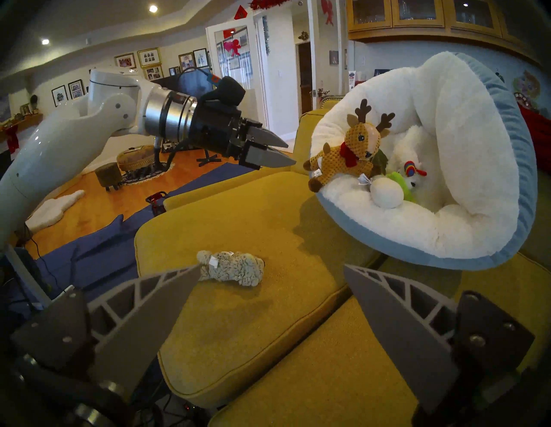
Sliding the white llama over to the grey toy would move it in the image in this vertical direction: down.
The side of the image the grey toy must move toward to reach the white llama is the right.
